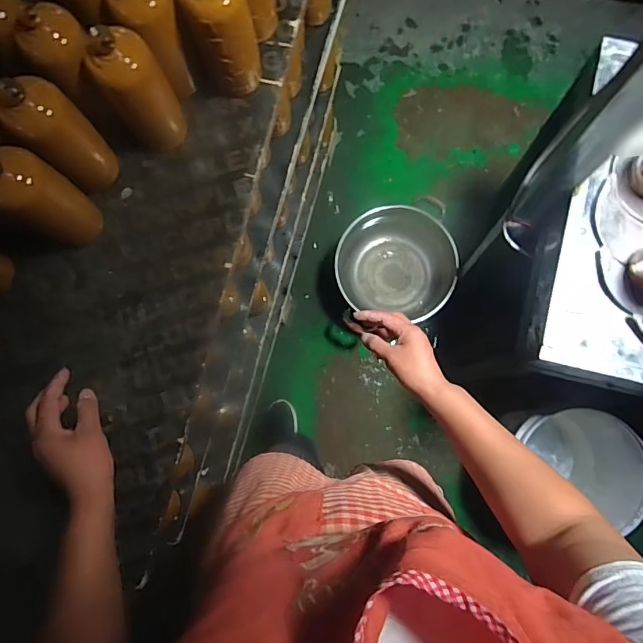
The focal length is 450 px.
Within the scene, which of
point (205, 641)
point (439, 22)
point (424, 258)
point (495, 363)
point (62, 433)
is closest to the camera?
point (205, 641)

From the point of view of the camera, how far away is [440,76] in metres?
1.510

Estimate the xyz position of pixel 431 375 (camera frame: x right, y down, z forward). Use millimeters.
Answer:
(131, 66, 521)

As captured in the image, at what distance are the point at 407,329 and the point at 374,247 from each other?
829mm

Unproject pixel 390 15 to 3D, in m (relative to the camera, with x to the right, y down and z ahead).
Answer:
(0.231, -1.004, 1.541)

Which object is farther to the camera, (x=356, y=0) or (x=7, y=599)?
(x=356, y=0)

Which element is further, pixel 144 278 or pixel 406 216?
pixel 406 216

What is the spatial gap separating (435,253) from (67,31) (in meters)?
0.931

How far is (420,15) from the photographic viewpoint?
1538 millimetres

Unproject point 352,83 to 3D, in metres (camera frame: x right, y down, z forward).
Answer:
(0.104, -0.767, 1.504)

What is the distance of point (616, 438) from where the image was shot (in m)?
1.039

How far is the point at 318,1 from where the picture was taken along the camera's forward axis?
0.946 meters

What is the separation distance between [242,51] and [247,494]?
633mm

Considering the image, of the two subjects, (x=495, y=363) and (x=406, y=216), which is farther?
(x=406, y=216)

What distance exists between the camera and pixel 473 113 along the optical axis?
4.880 feet

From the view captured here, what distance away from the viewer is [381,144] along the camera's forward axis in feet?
4.746

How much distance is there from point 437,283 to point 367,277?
0.200 metres

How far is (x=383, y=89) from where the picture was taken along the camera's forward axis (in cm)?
149.5

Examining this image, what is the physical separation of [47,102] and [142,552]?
60.8 centimetres

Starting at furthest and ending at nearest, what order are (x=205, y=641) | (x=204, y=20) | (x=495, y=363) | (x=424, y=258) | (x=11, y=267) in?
(x=424, y=258) > (x=495, y=363) > (x=11, y=267) > (x=204, y=20) > (x=205, y=641)

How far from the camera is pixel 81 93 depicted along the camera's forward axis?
63.5 centimetres

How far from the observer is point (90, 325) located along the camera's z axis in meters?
0.688

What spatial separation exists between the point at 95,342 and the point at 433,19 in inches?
59.45
